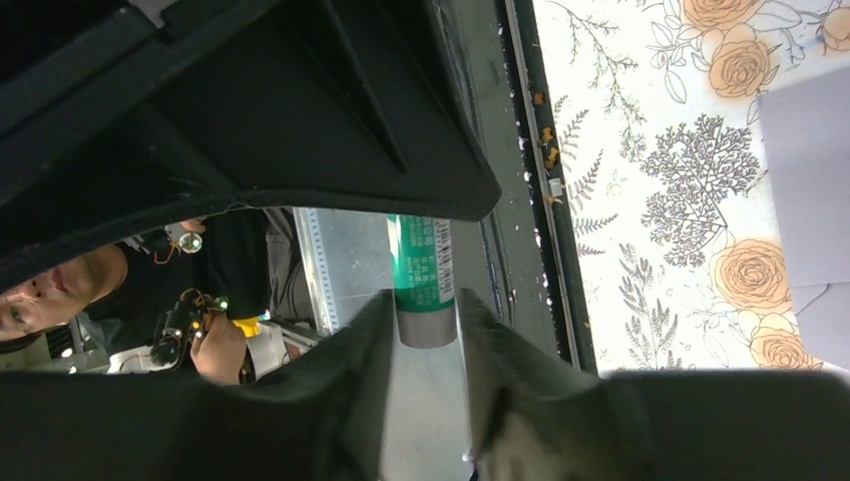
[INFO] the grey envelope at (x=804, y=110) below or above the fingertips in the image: Above.
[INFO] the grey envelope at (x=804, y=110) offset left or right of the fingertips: Right: 172 mm.
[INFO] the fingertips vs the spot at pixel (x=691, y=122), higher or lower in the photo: Lower.
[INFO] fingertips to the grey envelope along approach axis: 92 mm.
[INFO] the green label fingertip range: 31 mm.
